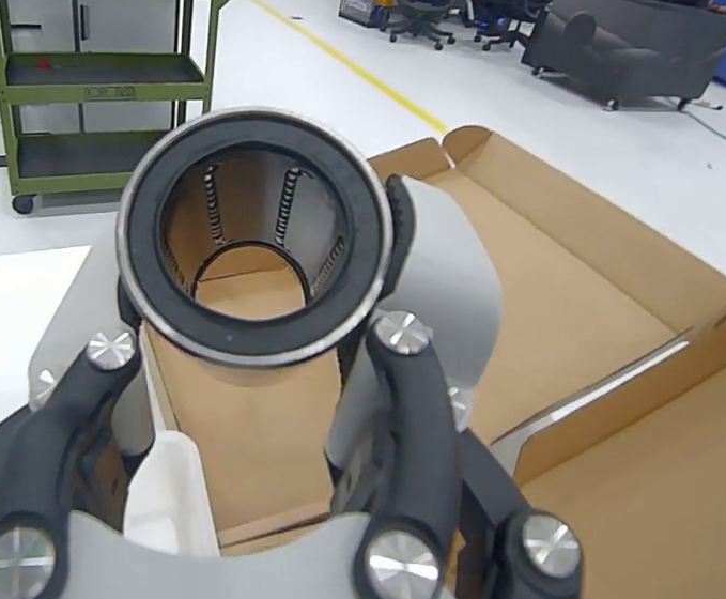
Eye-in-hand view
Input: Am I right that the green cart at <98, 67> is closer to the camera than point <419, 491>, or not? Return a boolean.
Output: False
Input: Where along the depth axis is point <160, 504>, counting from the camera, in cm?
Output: Around 38.8 centimeters.
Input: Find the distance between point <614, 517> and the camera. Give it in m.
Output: Somewhere near 0.380 meters.
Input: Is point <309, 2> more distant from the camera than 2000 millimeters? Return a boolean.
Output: True
